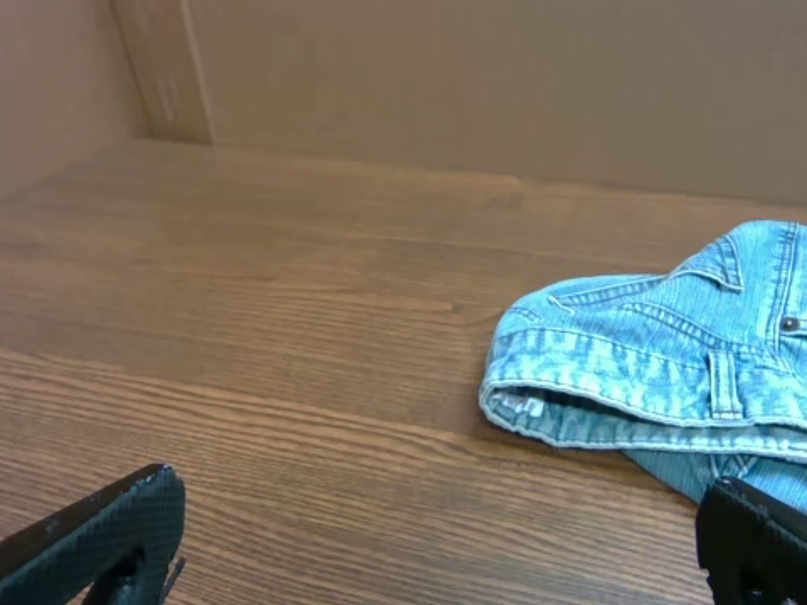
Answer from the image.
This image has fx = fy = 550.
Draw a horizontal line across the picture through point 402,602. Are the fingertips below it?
no
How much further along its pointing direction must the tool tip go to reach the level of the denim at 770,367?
about 16.2 cm
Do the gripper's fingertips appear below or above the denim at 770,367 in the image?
below
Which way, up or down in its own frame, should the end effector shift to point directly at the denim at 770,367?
down
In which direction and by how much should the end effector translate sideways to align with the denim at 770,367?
16.5 cm right
